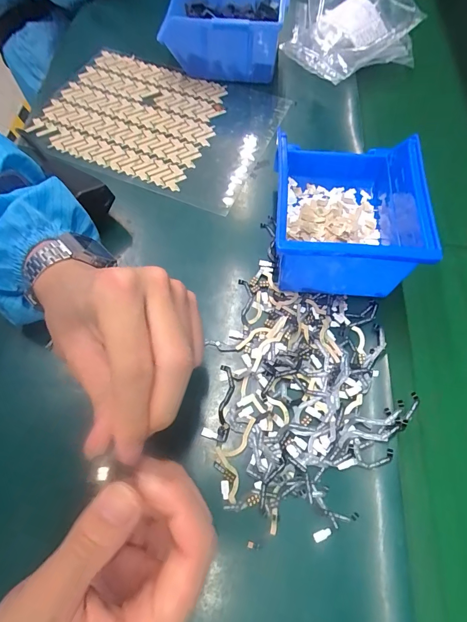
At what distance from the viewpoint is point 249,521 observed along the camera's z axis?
0.757 ft

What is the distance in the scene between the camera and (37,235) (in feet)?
0.823

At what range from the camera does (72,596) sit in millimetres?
149

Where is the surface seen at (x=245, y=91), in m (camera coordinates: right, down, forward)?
(0.014, -0.257, 0.425)

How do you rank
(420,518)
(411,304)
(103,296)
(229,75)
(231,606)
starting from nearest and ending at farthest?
(103,296) → (231,606) → (420,518) → (411,304) → (229,75)

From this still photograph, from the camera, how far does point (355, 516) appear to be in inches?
9.09

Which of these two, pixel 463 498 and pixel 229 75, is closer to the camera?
pixel 463 498

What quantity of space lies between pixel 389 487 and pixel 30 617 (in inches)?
8.10

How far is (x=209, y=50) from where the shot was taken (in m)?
0.391

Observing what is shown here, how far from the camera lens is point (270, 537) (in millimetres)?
228

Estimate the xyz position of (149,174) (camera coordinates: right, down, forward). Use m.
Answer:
(-0.083, -0.136, 0.361)

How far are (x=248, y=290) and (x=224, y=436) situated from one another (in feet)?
0.387

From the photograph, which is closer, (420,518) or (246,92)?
(420,518)

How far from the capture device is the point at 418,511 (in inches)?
9.39

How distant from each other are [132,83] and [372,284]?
1.180 feet

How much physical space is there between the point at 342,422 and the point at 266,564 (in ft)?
0.328

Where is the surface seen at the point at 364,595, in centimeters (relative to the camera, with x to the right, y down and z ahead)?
(7.6, 16.6, 21.2)

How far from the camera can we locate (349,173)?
0.332m

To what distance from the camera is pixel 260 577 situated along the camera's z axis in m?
0.219

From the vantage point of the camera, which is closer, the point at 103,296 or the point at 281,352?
the point at 103,296

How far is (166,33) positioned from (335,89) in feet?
0.641

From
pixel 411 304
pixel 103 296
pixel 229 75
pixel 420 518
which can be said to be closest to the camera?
pixel 103 296

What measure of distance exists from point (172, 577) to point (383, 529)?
14.0 centimetres
